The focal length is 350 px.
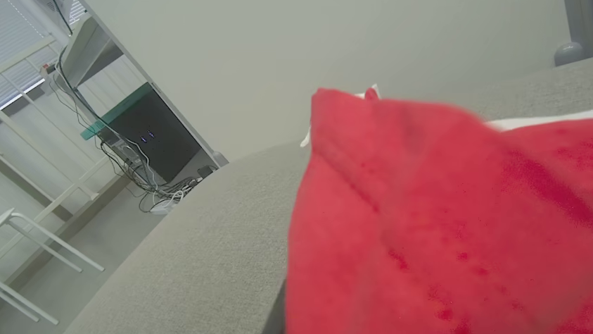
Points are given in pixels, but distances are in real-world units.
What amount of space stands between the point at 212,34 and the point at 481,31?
1.886ft

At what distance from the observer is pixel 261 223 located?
12.72 inches

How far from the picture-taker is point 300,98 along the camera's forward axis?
2.781 ft

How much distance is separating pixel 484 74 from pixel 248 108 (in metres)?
0.580

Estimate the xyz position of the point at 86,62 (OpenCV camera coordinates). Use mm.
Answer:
(-816, -403, 1449)

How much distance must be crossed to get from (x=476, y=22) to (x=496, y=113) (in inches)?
15.18

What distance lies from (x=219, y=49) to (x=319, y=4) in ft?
0.985

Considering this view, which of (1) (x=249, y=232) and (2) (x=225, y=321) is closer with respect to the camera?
(2) (x=225, y=321)

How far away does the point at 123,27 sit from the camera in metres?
0.982

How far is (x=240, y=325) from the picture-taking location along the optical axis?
8.81 inches

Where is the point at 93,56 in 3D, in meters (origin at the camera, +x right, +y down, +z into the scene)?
(-0.750, -0.404, 1.380)

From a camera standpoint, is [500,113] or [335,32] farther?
[335,32]

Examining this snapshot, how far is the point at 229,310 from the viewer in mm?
244

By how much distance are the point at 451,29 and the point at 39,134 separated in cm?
282.7

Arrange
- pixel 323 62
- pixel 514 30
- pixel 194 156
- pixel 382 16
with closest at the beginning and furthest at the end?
pixel 514 30 → pixel 382 16 → pixel 323 62 → pixel 194 156

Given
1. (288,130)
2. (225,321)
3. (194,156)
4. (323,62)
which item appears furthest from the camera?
(194,156)

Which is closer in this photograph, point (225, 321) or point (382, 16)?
point (225, 321)

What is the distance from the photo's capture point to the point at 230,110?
3.291 feet

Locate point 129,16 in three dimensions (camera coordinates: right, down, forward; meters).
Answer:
(-0.421, -0.376, 0.943)

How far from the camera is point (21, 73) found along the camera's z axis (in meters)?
2.436

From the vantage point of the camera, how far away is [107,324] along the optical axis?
0.359 metres

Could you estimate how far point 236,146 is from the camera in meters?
1.103

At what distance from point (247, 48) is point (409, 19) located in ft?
1.232
